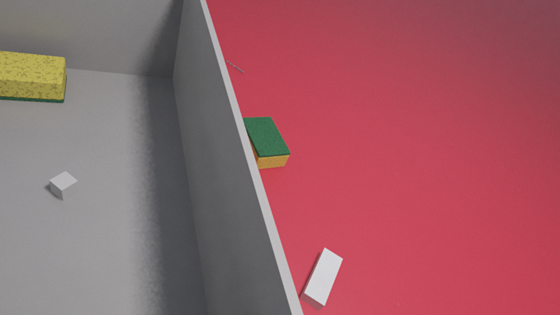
Question: Tell which is farther away: the spot at (118, 219) or the sponge @ (266, 142). Answer in a sentence.
Answer: The sponge @ (266, 142) is deeper.

Question: Estimate how far from the lens the spot at (135, 200) is. Round it. Tell me briefly.
Answer: About 50cm from the camera.

Question: Depth-wise, the block @ (64, 185) or the spot at (357, 248): which comes first? Tell me briefly.
Answer: the block @ (64, 185)

Question: Where along the depth axis is the spot at (246, 106), counting from the camera? Round it. Tell me briefly.
Answer: About 72cm from the camera.

Question: I want to know how far the sponge @ (266, 142) is from the block @ (64, 185). Round it. Tell me briefly.
Answer: About 30cm apart.

